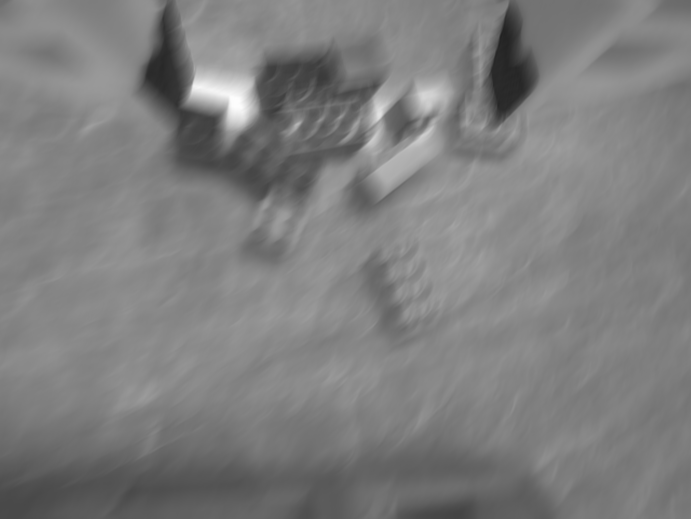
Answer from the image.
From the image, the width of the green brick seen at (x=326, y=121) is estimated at 1.4 inches.
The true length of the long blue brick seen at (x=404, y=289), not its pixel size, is 2.5 inches.
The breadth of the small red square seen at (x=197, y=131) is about 1.1 inches.
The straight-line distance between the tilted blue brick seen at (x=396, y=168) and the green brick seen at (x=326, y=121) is 2.4 inches.
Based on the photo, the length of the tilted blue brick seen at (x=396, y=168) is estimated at 2.9 inches.
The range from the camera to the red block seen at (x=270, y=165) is 11.3 inches.
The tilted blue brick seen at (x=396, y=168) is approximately 1.0 inches in width.
